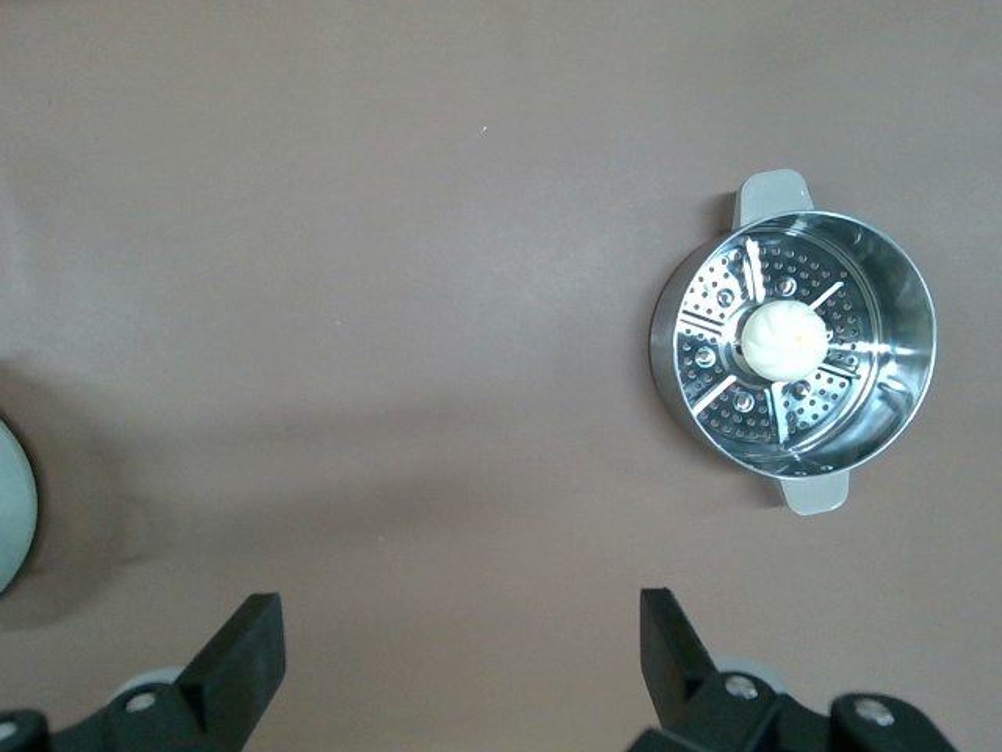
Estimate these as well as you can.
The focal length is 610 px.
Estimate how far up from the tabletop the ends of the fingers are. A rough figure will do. around 438 mm
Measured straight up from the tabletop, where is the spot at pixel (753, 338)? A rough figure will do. around 22 mm
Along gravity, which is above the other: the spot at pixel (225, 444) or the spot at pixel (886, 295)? the spot at pixel (886, 295)
